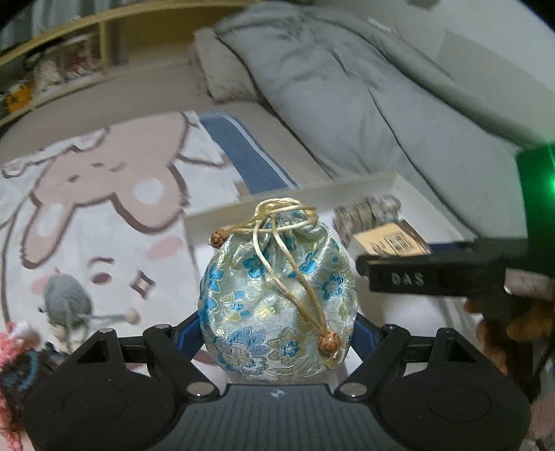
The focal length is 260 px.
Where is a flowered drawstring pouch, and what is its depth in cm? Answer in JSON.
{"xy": [278, 298], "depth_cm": 11.9}
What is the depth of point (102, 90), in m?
0.601
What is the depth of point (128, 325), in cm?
21.7
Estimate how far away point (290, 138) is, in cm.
51.3
